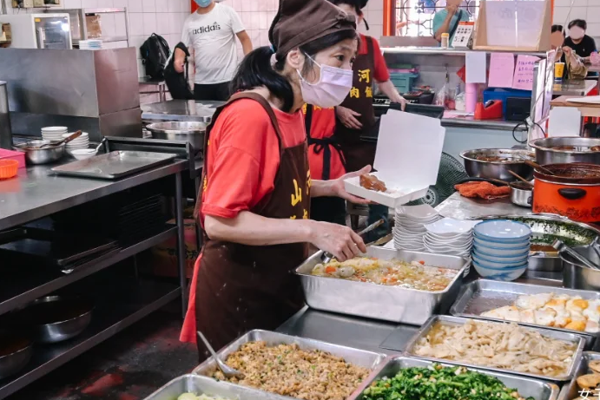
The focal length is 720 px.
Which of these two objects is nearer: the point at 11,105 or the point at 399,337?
the point at 399,337

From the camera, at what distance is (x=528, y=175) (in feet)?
12.0

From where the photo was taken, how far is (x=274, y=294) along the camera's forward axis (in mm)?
2486

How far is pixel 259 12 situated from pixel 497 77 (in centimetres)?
551

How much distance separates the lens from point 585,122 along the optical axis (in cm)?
663

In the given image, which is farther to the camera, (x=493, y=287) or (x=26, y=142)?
(x=26, y=142)

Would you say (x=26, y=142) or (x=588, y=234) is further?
(x=26, y=142)

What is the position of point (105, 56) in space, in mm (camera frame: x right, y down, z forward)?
(-1202, -883, 4478)

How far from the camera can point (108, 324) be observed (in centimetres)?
398

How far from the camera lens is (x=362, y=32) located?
6450 mm

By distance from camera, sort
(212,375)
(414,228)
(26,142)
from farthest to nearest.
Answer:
(26,142)
(414,228)
(212,375)

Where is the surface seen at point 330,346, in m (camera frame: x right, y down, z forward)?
(0.08, 0.40, 1.97)

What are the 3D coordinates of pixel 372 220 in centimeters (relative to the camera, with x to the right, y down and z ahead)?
(58, 17, 575)

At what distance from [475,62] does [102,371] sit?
3.27 meters

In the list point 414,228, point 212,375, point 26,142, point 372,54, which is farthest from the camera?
point 372,54

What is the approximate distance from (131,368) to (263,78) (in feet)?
7.62

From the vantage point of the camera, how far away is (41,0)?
6262 mm

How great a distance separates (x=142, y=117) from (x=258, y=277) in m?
3.42

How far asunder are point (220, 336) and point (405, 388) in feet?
3.05

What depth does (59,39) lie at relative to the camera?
236 inches

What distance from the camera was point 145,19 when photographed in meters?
7.71

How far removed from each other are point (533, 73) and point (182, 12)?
466 cm

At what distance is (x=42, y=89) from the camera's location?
4.69 metres
